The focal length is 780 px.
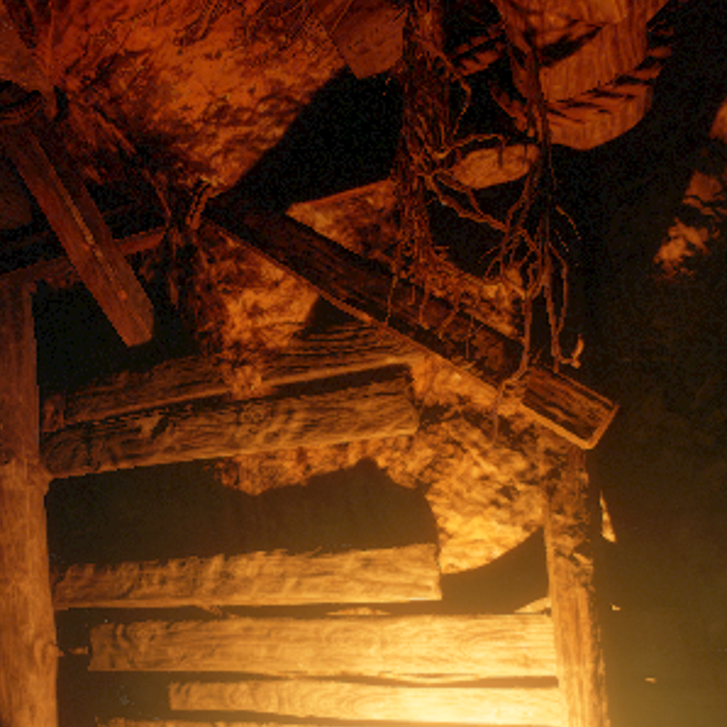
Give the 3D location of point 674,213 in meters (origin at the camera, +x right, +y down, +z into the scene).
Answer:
(1.03, -0.48, 3.13)

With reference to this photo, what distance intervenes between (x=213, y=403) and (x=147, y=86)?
143cm

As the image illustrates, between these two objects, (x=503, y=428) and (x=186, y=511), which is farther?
(x=186, y=511)

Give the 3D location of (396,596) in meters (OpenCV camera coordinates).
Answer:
(0.13, 0.99, 3.29)

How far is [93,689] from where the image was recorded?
4.07 metres

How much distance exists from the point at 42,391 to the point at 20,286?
644mm

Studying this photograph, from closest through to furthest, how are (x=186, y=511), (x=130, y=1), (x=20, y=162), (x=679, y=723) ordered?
(x=130, y=1) < (x=679, y=723) < (x=20, y=162) < (x=186, y=511)

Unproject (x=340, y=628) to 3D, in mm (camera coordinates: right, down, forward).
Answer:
(-104, 1168, 3346)

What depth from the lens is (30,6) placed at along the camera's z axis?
2.71 metres

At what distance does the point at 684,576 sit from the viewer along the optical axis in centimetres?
316

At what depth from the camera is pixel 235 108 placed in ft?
10.5

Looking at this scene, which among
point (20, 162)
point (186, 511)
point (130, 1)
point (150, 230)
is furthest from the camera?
point (186, 511)

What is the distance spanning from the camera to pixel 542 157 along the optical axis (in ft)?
8.05

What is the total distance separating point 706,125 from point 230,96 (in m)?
1.67

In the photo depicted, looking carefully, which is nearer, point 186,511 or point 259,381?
point 259,381

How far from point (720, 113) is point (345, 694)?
2.59 m

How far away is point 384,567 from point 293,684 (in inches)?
27.3

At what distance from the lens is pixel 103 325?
4.14 m

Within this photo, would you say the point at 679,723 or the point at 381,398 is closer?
the point at 679,723

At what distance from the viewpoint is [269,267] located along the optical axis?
3527 mm

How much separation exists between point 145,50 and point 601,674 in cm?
272

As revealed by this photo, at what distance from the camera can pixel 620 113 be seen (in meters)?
2.83

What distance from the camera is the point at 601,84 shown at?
263 cm
